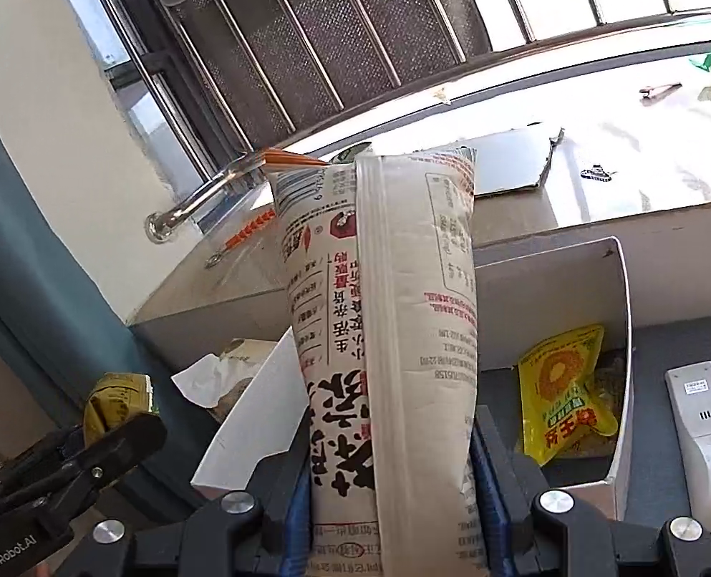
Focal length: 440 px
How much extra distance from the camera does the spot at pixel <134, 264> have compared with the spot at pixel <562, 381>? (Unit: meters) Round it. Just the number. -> 0.47
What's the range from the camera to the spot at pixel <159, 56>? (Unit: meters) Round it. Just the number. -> 0.89
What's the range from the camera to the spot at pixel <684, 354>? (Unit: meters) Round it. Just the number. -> 0.30
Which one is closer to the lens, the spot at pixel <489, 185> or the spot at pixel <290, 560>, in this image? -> spot at pixel <290, 560>
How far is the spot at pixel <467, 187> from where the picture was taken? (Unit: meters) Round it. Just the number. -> 0.13
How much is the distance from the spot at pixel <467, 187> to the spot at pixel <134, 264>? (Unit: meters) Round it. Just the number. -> 0.80
